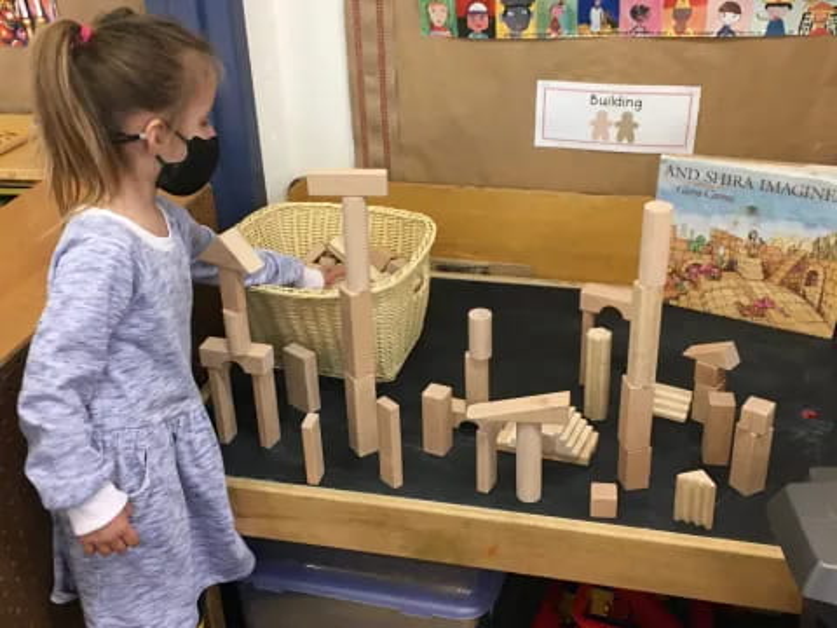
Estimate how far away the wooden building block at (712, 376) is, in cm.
109.8
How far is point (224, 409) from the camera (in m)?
1.116
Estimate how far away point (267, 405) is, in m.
1.102
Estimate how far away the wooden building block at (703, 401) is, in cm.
111.3
